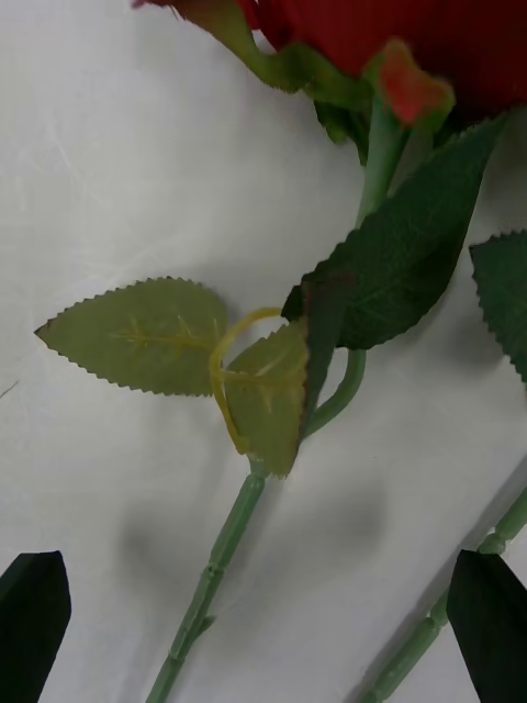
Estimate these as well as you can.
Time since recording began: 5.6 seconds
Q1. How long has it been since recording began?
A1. 5.6 seconds

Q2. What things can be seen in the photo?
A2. Red flower, green leaves, stems, pale surface, dark gripper tips

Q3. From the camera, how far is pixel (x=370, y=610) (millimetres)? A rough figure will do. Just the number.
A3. 138

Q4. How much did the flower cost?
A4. I can't tell its price from the photo.

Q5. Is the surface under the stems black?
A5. No, the surface is a pale whitish grey.

